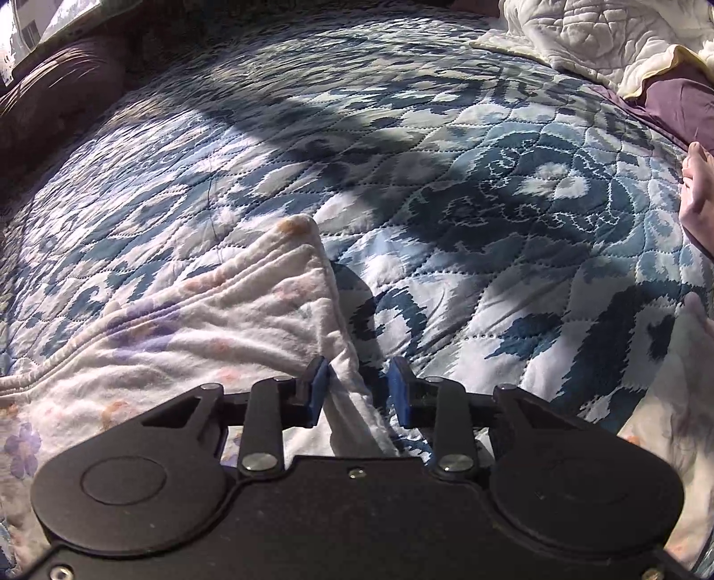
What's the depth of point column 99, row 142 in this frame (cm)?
~47.2 cm
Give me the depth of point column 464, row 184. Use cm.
~23.3 cm
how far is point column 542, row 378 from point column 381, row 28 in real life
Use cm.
~82.3 cm
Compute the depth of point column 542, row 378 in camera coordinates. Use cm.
~14.3 cm
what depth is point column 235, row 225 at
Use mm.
~234 mm
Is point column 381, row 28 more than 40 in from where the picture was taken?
no
